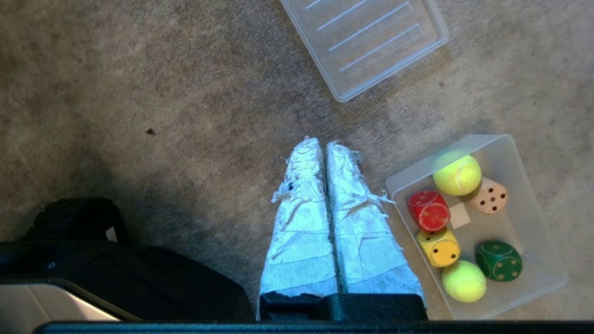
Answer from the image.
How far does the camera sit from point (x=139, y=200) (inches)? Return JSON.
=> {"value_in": 20.1}
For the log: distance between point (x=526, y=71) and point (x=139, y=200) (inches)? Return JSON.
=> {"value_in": 25.4}
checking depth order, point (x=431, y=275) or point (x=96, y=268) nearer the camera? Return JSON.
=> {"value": "point (x=96, y=268)"}
